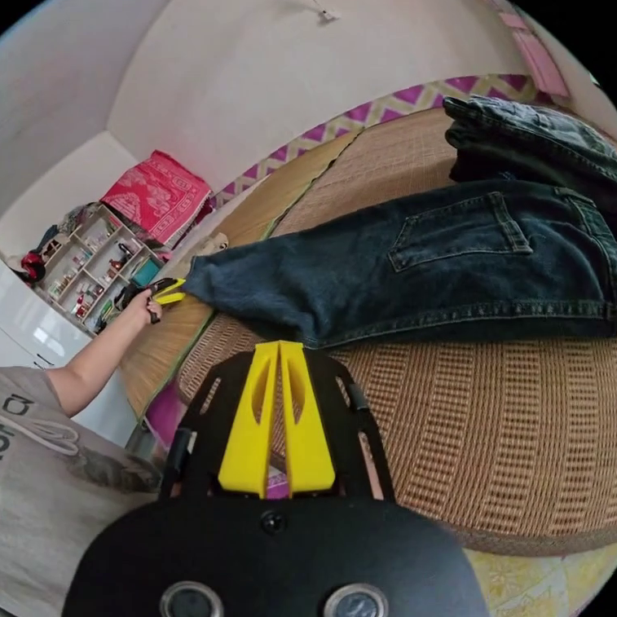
Which would the camera see as farther away: the surface at <310, 310> or the surface at <90, 226>? Return JSON. Answer: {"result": "surface at <90, 226>"}
Which would the camera see as farther away: the surface at <443, 164> or the surface at <417, 489>? Return JSON. Answer: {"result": "surface at <443, 164>"}
Which would the camera see as farther away: the surface at <345, 333> or the surface at <356, 144>? Return JSON. Answer: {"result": "surface at <356, 144>"}
How much distance separates the camera from the surface at <212, 345> (m)? Return JSON. Answer: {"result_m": 0.45}
How far is it from the surface at <310, 310> over to the surface at <90, 226> (m)? Return JSON. Answer: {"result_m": 3.05}
Not the pixel distance, the real one: how far is the surface at <212, 345> from the surface at <345, 333> (m)? Return JSON. Answer: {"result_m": 0.31}
